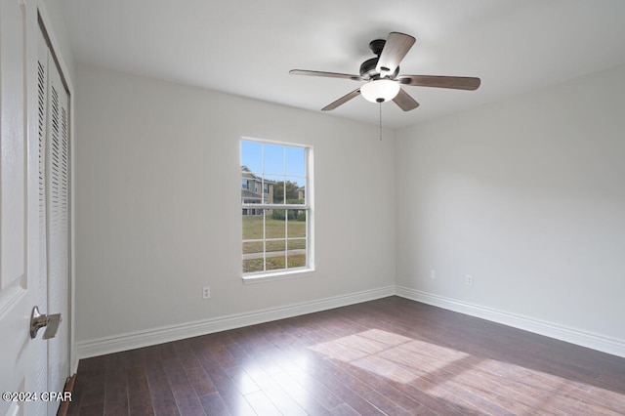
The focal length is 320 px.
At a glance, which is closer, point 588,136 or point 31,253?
point 31,253

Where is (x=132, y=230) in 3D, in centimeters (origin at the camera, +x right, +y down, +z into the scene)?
(-168, 21, 303)

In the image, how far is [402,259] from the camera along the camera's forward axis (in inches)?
193

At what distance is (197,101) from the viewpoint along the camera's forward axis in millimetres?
3367

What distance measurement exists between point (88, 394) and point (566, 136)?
4.63 m

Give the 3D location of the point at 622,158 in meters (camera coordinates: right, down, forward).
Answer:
(2.75, -0.44, 2.87)

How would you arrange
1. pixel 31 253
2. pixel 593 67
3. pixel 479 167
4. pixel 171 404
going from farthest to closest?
pixel 479 167, pixel 593 67, pixel 171 404, pixel 31 253

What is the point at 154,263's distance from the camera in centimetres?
312

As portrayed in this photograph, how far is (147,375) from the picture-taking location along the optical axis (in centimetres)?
250

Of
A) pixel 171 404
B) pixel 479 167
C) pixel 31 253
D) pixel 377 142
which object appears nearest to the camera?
pixel 31 253

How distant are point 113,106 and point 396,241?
13.1 feet

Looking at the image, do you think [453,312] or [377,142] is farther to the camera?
[377,142]

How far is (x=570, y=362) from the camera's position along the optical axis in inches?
108

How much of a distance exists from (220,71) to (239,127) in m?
0.72

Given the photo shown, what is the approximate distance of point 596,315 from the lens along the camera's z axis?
301 cm

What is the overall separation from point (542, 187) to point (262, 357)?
326cm

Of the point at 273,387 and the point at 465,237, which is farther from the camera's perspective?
the point at 465,237

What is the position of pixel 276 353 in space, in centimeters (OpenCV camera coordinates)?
(-32, 130, 291)

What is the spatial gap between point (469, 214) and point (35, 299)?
4.17 metres

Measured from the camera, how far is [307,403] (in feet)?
7.04

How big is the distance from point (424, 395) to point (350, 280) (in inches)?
89.9

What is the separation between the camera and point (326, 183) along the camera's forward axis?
14.1 ft

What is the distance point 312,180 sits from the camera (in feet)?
13.8
